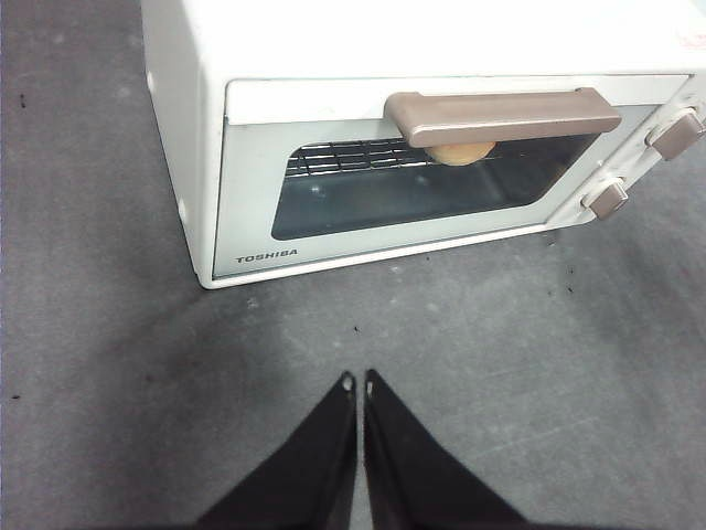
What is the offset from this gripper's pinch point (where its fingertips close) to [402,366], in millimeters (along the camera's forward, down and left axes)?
(244, 49, -31)

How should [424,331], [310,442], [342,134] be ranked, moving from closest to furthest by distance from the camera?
[310,442], [342,134], [424,331]

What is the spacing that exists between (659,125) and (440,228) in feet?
0.55

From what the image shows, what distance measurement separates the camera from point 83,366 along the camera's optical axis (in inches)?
12.38

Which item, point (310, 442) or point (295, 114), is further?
point (295, 114)

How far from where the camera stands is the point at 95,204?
37.7 cm

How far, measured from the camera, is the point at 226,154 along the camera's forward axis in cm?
23.4

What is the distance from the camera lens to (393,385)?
36.7 cm

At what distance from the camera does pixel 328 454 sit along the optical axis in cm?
8.1

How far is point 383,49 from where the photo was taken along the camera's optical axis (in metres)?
0.22

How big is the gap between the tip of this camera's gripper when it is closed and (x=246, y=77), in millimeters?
129

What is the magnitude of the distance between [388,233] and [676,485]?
299mm

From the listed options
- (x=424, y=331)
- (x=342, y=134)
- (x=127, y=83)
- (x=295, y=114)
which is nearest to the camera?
(x=295, y=114)

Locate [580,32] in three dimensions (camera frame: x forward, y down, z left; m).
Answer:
(0.279, -0.129, -0.121)

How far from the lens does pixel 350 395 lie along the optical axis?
10.3 centimetres

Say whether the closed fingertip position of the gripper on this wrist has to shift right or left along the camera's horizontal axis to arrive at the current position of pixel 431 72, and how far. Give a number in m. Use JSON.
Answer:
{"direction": "right", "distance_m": 0.032}

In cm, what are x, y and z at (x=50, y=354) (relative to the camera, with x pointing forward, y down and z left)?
(31.2, 5.5, 19.3)

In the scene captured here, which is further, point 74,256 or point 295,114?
point 74,256

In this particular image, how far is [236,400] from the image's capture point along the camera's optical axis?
330 millimetres

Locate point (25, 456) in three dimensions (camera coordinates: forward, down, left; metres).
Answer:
(0.281, 0.107, 0.188)

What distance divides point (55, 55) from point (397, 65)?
1.229 ft

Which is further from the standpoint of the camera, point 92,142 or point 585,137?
point 92,142

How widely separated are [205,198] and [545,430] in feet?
0.98

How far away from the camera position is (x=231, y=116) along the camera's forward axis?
212mm

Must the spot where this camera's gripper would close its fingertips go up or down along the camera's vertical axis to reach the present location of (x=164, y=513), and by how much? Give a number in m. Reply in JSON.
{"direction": "down", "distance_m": 0.114}

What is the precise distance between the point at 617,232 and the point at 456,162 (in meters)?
0.32

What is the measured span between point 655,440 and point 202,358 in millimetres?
361
